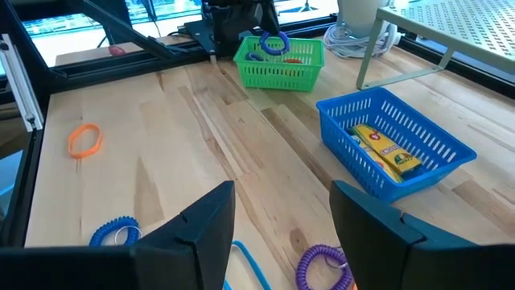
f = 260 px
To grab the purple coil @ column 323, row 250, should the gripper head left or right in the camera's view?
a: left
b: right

b

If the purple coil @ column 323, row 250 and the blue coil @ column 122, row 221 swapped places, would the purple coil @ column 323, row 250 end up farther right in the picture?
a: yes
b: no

b

